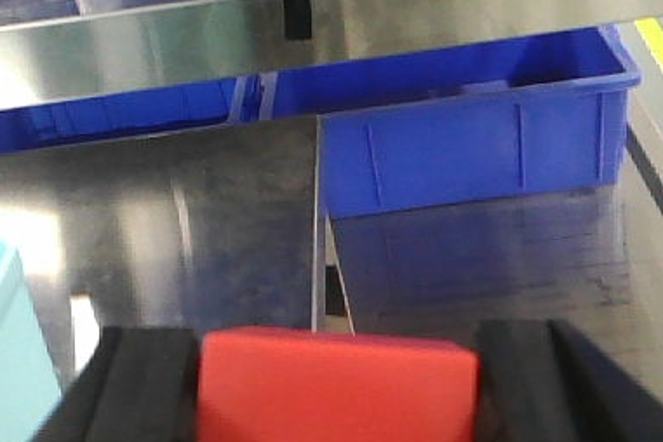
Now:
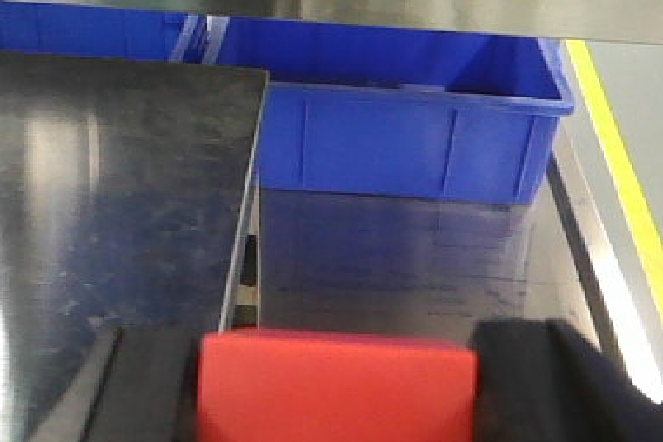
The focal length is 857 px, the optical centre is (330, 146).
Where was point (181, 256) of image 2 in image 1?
[266, 320]
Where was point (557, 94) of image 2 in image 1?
[620, 67]
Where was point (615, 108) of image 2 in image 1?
out of view
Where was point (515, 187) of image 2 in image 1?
[597, 168]
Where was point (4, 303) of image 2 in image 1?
hidden
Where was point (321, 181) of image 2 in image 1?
[399, 200]
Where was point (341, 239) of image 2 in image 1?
[431, 254]
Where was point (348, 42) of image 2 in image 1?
[400, 56]
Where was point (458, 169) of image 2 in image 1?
[534, 162]
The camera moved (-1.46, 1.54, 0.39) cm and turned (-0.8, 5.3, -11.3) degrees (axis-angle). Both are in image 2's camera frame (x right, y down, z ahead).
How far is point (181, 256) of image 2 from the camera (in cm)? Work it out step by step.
Same point in image 1: (266, 320)
Lens distortion: small
Corrected for the turn = (266, 320) rotated by (0.8, -5.3, 11.3) degrees = (154, 286)
Parallax in y = 286 - 256 = 30 px
Pixels from centre = 286 - 146 = 140 px
Depth = (focal length × move down - pixels from centre × move ahead) / parallax = (857 × 1.54 - 140 × 0.39) / 30 = (1319.78 - 54.6) / 30 = 1265.18 / 30 = 42.2 cm
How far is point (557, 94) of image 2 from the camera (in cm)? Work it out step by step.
Same point in image 1: (620, 67)
Lens distortion: small
Corrected for the turn = (620, 67) rotated by (0.8, -5.3, 11.3) degrees = (545, 106)
Parallax in x = 545 - 557 = -12 px
Pixels from centre = 545 - 330 = 215 px
Depth = (focal length × move right - pixels from centre × move ahead) / parallax = (857 × (-1.46) - 215 × 0.39) / (-12) = (-1251.22 - 83.85) / (-12) = -1335.07 / (-12) = 111.3 cm
